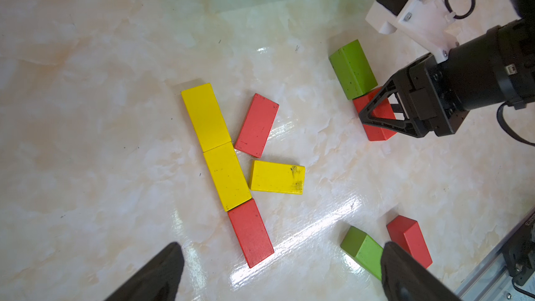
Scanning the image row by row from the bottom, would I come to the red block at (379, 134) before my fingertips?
No.
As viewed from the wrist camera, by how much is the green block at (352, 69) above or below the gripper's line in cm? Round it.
up: 4
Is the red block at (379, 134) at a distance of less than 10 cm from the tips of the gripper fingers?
No.
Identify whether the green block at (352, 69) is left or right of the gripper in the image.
right
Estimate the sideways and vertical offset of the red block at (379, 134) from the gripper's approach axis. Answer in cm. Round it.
right: 12, down: 3
